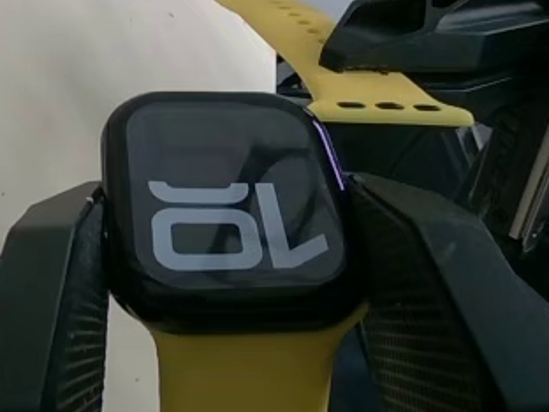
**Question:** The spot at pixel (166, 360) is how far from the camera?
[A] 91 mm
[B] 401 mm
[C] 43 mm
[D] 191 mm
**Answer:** A

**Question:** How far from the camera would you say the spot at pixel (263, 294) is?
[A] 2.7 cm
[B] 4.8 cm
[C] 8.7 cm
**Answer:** C

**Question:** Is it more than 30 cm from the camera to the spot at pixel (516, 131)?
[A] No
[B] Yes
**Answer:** A

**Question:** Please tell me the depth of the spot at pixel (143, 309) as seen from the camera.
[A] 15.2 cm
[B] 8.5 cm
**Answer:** B

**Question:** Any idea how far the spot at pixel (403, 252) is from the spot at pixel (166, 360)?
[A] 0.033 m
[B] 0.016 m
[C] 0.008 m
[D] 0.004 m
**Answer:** A

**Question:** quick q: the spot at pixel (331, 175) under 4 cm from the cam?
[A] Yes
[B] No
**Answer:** B

